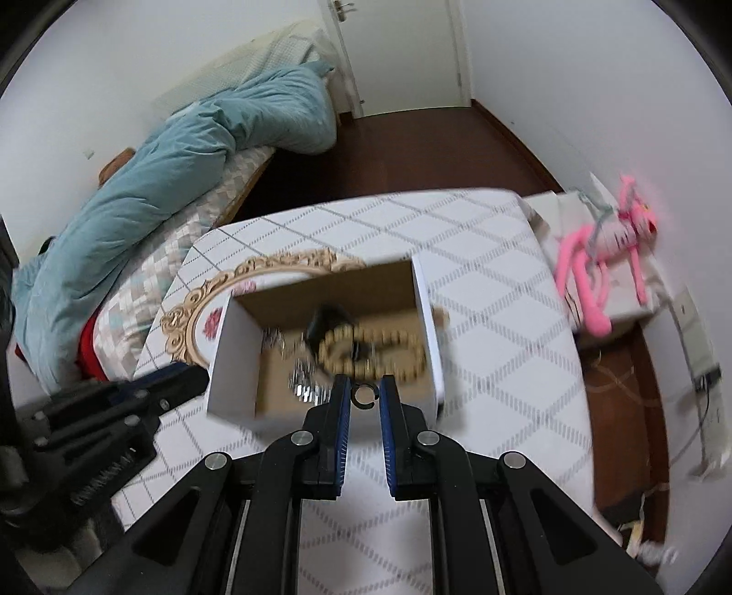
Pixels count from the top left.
Report the depth value at the surface at (166, 175). Use centimeters. Around 42.5 cm
Report the depth value at the pink plush toy @ (599, 256). Use centimeters. Around 50.2 cm
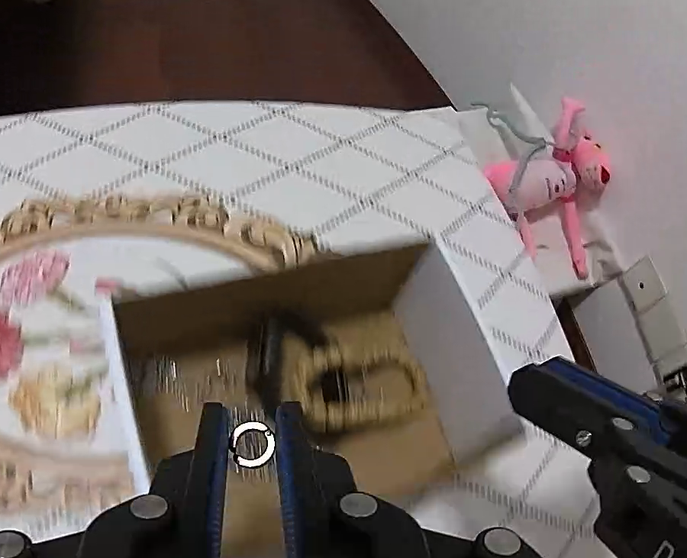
Report the depth value at the table @ (167, 140). Use centimeters. Around 33.2 cm
Report the depth value at the open cardboard box @ (460, 338). Use centimeters. Around 24.9 cm
